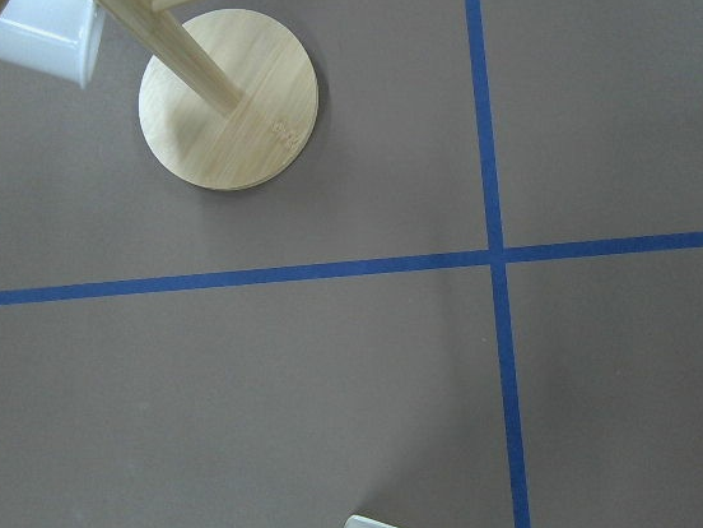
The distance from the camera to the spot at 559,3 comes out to 39.5 cm.
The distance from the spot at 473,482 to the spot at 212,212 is 25.3 cm.
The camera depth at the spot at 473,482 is 38.4 cm.
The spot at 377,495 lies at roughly 39.2 cm from the camera.
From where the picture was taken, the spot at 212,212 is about 41.9 cm away.
